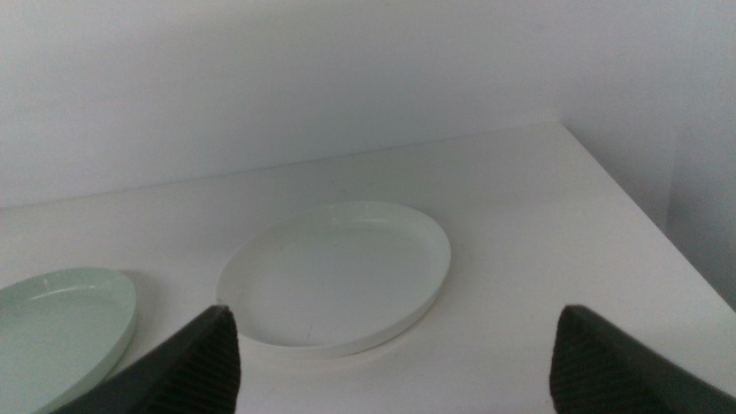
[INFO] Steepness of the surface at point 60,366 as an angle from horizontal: 0°
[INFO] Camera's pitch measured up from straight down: 62°
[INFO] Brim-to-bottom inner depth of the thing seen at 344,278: 1.4 cm
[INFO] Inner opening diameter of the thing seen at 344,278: 17.9 cm
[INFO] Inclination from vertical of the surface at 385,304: 90°
